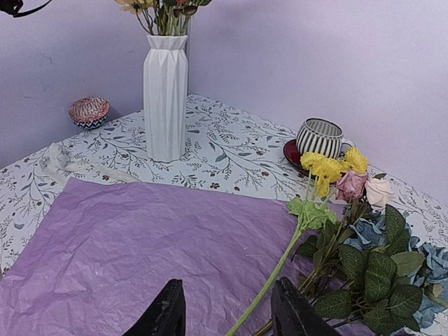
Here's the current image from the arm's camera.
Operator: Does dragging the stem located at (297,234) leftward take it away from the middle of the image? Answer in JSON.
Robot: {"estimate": "no"}
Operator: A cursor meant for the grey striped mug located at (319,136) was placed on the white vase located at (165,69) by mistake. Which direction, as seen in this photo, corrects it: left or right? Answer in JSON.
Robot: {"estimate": "right"}
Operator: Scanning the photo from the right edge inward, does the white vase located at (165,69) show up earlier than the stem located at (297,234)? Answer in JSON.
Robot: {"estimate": "no"}
